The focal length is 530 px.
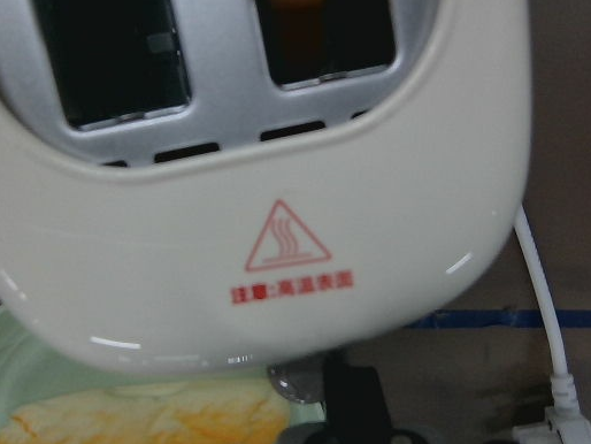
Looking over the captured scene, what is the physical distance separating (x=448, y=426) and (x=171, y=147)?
0.251 meters

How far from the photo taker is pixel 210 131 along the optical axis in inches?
4.27

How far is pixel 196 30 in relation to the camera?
105 mm

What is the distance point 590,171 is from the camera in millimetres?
270

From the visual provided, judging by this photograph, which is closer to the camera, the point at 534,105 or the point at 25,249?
the point at 25,249

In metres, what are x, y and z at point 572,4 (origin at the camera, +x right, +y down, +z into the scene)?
(0.135, -0.106, 0.254)

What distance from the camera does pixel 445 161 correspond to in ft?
0.353

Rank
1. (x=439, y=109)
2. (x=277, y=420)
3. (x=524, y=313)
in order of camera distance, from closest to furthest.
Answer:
(x=439, y=109), (x=277, y=420), (x=524, y=313)

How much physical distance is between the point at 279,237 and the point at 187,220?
0.061 feet

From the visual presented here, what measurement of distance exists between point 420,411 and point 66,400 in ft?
0.594

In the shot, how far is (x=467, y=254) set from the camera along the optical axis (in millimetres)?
114

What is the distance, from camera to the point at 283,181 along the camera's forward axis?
4.20 inches

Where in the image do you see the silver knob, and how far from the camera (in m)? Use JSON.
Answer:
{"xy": [294, 377], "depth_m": 0.150}

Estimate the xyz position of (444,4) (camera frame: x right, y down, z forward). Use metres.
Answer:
(0.029, -0.042, 0.101)

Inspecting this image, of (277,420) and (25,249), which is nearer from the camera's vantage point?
(25,249)

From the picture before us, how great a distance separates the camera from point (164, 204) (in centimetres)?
10.7

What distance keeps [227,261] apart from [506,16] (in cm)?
7.4

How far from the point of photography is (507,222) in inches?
4.53
